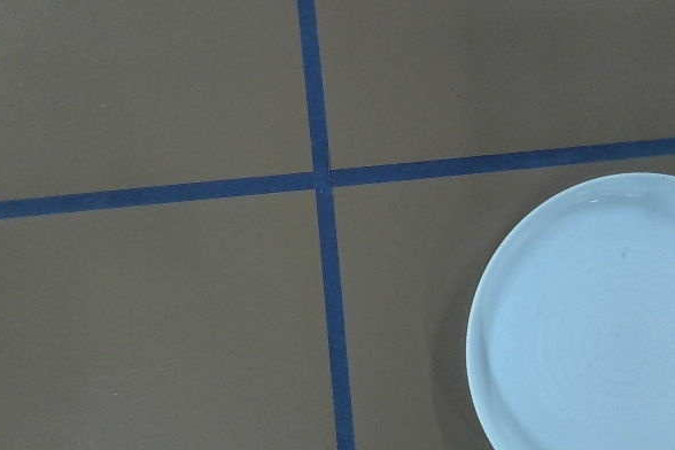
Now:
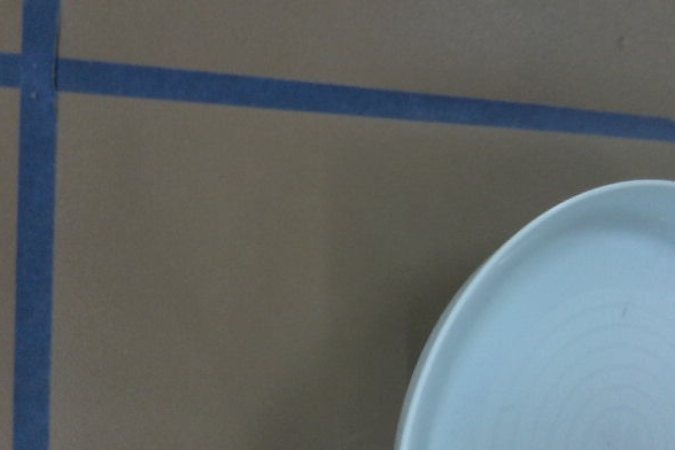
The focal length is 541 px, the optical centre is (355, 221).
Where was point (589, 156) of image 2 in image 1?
out of view
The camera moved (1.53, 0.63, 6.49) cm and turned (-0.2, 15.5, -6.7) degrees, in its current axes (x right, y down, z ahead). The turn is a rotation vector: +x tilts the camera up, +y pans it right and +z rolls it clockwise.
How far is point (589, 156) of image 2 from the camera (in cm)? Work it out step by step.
Match in image 1: out of view, so can't triangulate
Depth by eye ≈ 25.4 cm
